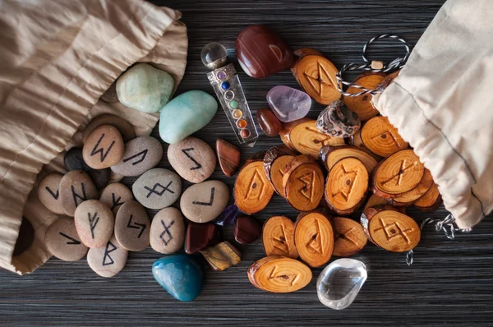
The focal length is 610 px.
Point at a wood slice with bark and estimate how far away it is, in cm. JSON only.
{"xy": [307, 137], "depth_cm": 30.2}
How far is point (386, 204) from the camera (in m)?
0.301
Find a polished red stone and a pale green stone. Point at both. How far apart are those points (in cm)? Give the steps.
Polished red stone: at (262, 52), depth ≈ 29.5 cm
Pale green stone: at (145, 88), depth ≈ 29.7 cm
Difference in the image plane ≈ 5.9 cm
Depth difference = 29.7 - 29.5 = 0.2 cm
Total distance = sqrt(difference in the image plane^2 + depth difference^2) = sqrt(5.9^2 + 0.2^2) = 5.9 cm
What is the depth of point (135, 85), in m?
0.296
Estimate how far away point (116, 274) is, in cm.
31.5
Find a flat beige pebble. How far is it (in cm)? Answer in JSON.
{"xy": [139, 156], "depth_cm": 30.7}
